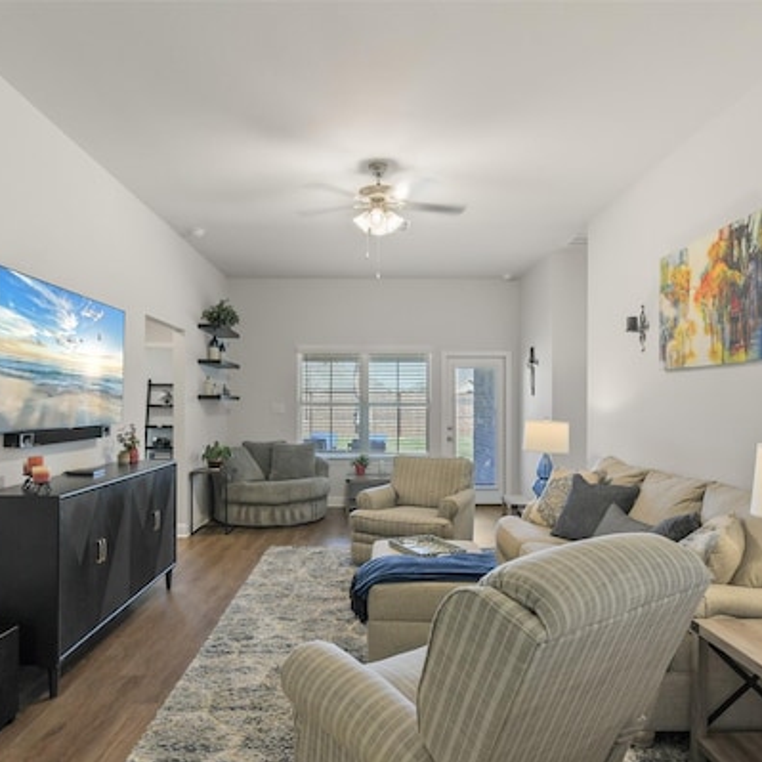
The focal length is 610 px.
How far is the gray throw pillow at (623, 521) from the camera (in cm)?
349.5
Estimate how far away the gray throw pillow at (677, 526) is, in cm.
287.1
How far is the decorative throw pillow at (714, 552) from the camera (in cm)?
249.8
